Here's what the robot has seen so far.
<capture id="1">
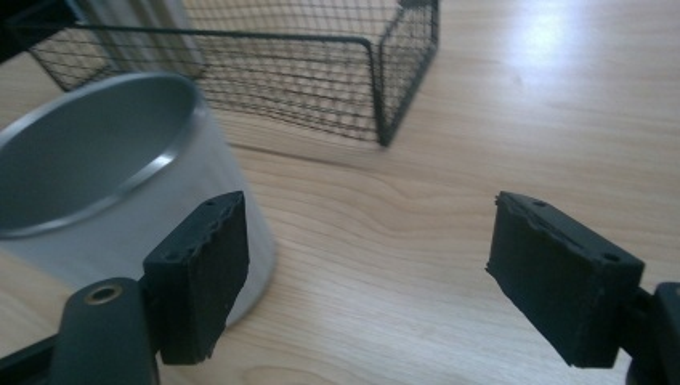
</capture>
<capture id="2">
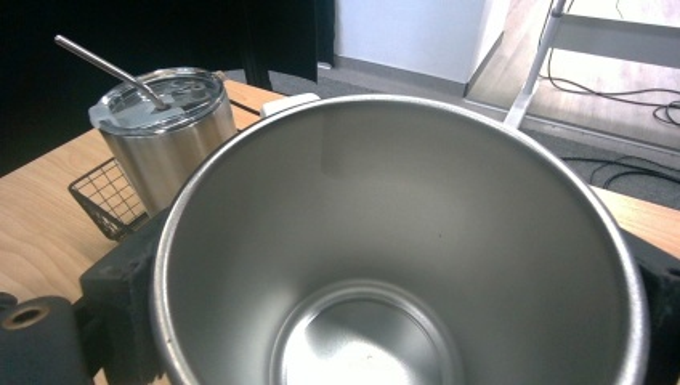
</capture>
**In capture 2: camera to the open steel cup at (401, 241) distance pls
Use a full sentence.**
The camera is separated from the open steel cup at (401, 241) by 11.0 centimetres.

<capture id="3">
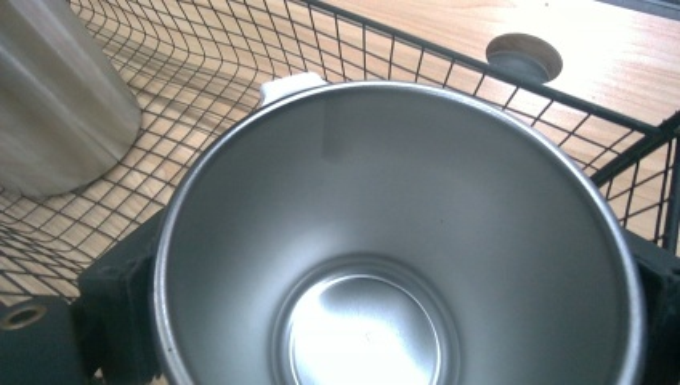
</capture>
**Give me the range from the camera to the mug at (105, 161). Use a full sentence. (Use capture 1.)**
The z-distance from the camera to the mug at (105, 161) is 16.8 centimetres.

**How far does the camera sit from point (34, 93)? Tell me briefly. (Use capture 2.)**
Point (34, 93) is at a depth of 83.1 centimetres.

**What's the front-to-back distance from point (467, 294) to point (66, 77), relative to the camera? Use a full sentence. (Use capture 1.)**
Seen from the camera, point (66, 77) lies further off than point (467, 294) by about 25.2 centimetres.

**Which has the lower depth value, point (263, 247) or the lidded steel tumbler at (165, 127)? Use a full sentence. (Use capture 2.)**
The nearer to the camera, of point (263, 247) and the lidded steel tumbler at (165, 127), is point (263, 247).

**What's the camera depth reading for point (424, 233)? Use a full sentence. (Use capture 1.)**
Relative to the camera, point (424, 233) sits at a depth of 19.4 centimetres.

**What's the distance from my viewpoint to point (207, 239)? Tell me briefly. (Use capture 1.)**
Looking through the camera, point (207, 239) is about 7.0 centimetres away.

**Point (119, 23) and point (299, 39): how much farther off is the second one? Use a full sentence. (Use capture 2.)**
The depth gap between point (119, 23) and the farther point (299, 39) is 43.1 centimetres.

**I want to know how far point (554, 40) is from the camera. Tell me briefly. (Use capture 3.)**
The image puts point (554, 40) at a depth of 24.4 centimetres.

